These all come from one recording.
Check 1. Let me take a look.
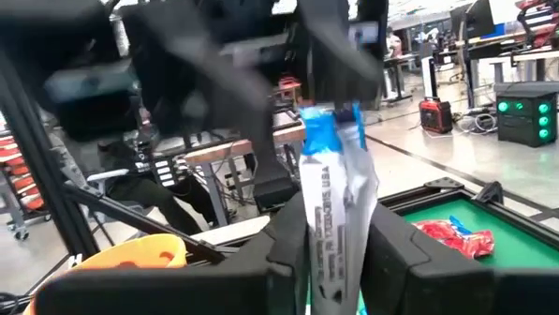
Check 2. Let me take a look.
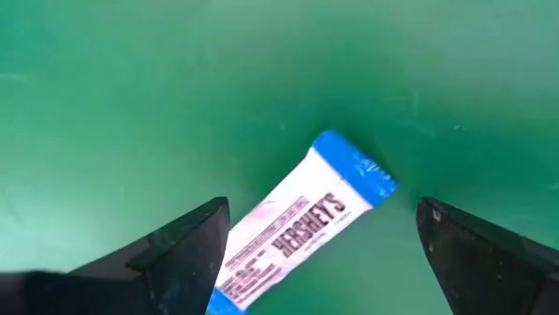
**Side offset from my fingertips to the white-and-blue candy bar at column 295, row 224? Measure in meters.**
left: 0.011

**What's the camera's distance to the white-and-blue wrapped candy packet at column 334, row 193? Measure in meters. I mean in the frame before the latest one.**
0.075

